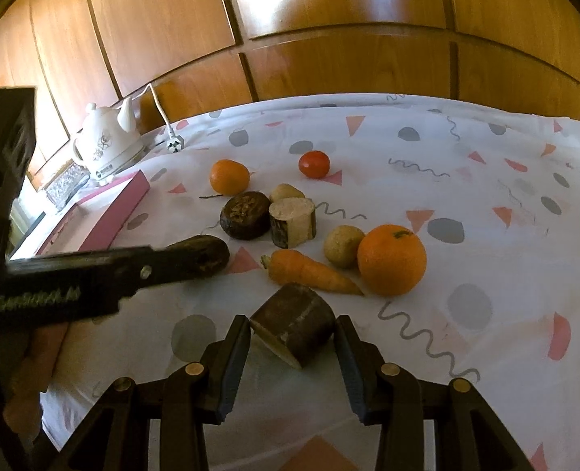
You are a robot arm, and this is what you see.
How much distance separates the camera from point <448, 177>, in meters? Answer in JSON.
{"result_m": 0.207}
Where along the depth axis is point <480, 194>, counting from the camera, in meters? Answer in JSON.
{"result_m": 0.181}
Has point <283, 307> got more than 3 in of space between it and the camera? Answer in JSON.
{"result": true}
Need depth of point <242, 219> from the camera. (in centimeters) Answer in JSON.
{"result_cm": 18.0}
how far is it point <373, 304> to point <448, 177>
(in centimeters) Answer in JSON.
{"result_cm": 16.7}
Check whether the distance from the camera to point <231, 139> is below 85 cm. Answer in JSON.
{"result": true}
